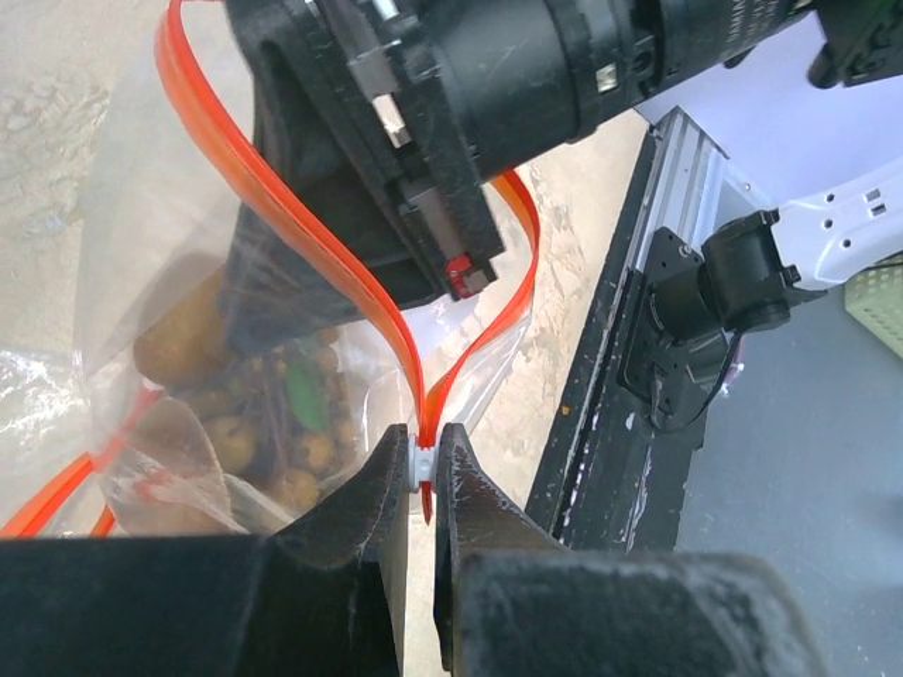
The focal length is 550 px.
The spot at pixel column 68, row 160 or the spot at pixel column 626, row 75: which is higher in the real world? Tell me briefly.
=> The spot at pixel column 626, row 75 is higher.
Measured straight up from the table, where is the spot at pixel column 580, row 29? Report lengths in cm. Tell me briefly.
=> It's 27.6 centimetres up.
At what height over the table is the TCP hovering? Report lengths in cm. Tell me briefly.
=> I'd estimate 21.4 centimetres.
